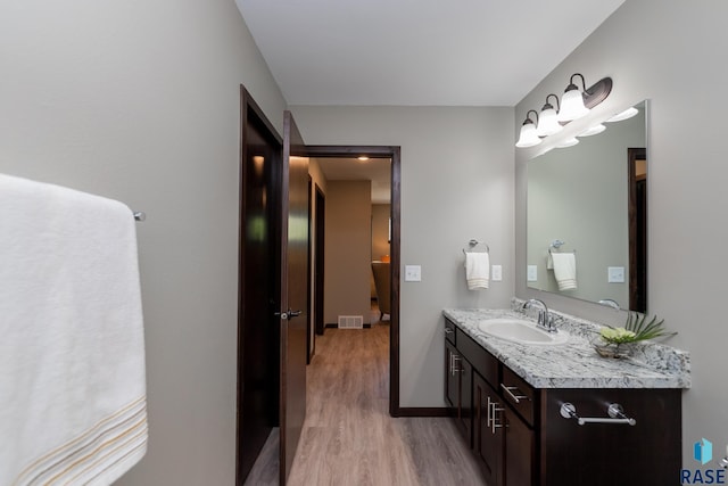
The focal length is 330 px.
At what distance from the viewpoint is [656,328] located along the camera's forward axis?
1.37m

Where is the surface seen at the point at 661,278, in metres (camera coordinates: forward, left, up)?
(1.35, -1.23, -0.15)

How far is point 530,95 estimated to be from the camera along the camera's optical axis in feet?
7.89

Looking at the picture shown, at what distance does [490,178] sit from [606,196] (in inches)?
40.5

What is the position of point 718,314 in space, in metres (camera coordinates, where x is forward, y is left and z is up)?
(1.13, -1.22, -0.25)

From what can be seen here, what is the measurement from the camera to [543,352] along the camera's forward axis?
4.94 feet

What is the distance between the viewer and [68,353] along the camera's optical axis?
1.70 feet

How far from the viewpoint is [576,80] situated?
190 centimetres

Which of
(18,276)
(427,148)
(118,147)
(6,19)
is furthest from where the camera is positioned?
(427,148)

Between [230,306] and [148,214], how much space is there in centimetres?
70

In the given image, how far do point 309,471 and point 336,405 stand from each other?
801 millimetres

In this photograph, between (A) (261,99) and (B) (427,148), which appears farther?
(B) (427,148)

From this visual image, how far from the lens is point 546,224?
7.17 ft

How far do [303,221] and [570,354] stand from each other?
5.57 ft

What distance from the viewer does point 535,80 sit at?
225cm

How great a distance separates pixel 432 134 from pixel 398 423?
227cm

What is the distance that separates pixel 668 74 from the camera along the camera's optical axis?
52.4 inches

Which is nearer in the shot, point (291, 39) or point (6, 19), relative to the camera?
point (6, 19)

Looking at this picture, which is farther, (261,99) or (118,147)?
(261,99)

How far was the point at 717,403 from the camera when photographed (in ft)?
3.67

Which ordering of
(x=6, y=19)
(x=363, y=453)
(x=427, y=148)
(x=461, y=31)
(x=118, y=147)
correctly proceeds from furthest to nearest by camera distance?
(x=427, y=148) > (x=363, y=453) > (x=461, y=31) > (x=118, y=147) > (x=6, y=19)

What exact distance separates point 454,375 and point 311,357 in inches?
78.9

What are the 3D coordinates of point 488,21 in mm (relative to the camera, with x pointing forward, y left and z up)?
(1672, -639, 1137)
